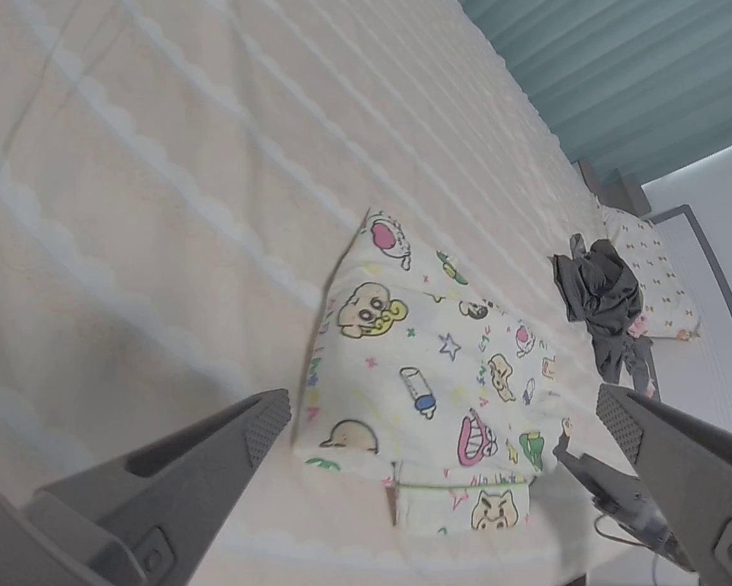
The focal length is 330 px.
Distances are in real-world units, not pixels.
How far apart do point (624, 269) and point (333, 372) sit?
0.694m

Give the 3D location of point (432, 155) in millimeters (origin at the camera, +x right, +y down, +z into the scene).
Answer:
(84, -181, 402)

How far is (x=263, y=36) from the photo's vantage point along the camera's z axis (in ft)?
0.857

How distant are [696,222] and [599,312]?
4.243ft

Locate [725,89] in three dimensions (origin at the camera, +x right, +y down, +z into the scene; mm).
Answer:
(1746, -952, 787)

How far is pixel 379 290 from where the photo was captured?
23.2 cm

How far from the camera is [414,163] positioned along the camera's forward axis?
36.8 centimetres

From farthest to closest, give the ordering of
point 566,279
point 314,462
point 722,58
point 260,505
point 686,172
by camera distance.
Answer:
1. point 686,172
2. point 722,58
3. point 566,279
4. point 314,462
5. point 260,505

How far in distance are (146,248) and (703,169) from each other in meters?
2.291

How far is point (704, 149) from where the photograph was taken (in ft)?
3.632

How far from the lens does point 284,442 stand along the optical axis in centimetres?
19.3

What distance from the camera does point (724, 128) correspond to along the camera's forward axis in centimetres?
95.0

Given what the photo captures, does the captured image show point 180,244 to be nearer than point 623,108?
Yes

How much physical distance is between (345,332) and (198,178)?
0.137 metres

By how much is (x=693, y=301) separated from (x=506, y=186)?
1.251 metres

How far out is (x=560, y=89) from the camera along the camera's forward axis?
1169mm

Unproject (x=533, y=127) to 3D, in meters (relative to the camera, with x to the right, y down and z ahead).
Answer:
(0.537, -0.536, 0.891)

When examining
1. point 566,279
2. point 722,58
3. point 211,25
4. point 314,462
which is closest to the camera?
point 314,462

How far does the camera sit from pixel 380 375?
0.669 ft

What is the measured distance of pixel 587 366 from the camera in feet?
1.851

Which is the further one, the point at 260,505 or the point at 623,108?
the point at 623,108

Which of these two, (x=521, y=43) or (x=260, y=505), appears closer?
(x=260, y=505)

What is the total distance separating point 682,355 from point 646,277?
37.8cm
